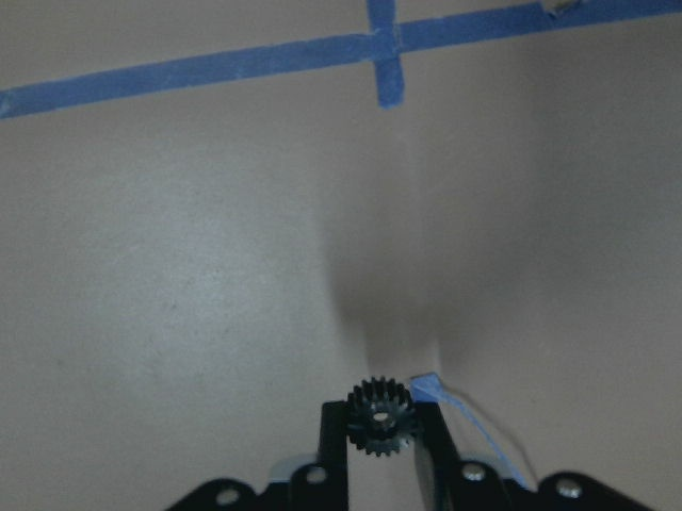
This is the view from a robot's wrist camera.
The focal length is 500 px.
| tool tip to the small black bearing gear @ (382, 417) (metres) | 0.010 |
